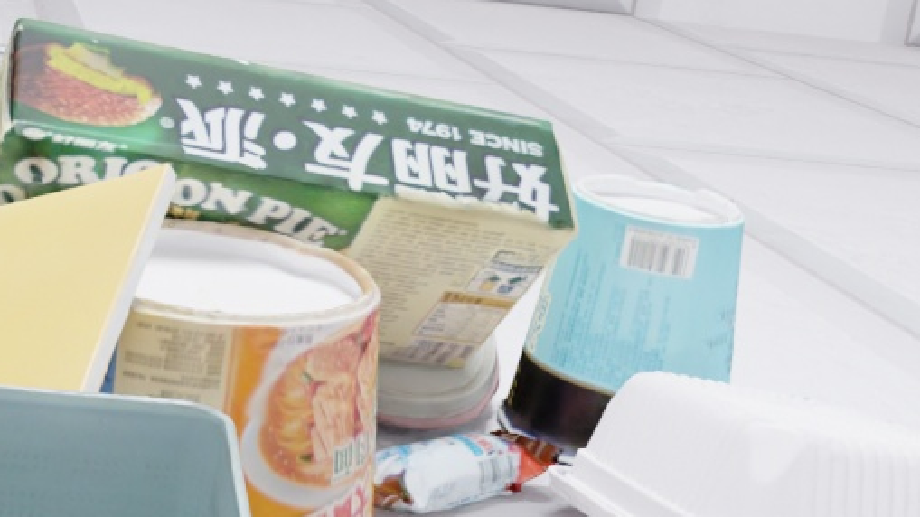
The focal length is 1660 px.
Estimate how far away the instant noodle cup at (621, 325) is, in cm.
77.3
